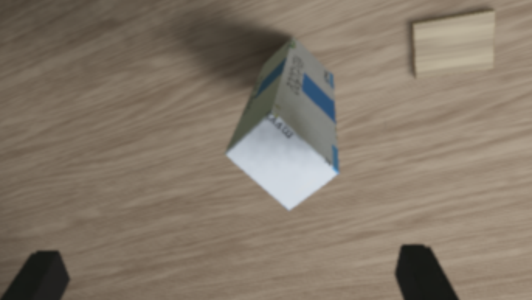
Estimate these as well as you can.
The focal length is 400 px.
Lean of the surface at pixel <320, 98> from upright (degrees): 0 degrees
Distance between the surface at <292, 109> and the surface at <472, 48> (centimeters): 15 cm
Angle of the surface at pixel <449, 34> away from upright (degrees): 90 degrees
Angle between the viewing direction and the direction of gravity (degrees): 31 degrees
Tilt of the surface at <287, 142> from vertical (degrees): 89 degrees
